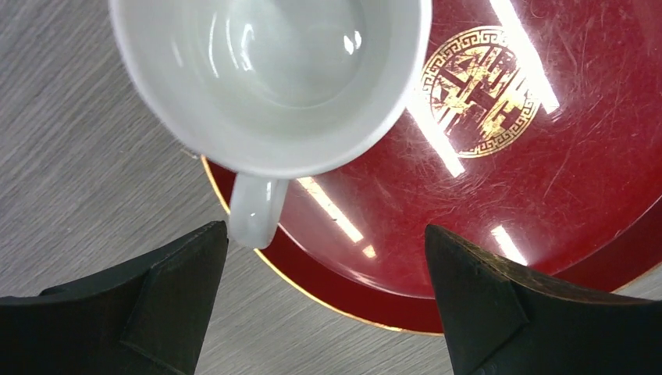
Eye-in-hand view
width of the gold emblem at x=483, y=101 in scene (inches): 2.0
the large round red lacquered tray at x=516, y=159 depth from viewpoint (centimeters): 20.0
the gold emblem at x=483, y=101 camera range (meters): 0.187
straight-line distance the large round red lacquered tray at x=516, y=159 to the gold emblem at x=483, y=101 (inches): 1.7
